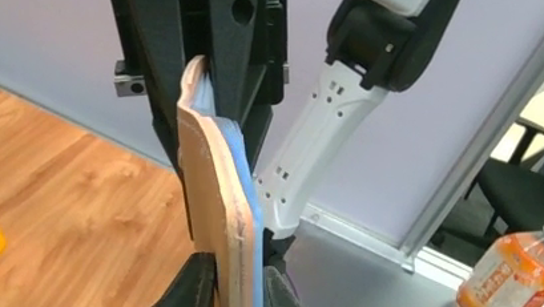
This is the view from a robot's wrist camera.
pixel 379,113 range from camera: 0.894 metres
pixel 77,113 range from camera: 1.004 metres
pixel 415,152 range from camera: 0.908 metres
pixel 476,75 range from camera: 0.838 metres
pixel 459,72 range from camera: 0.842 metres
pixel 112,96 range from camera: 0.973 metres
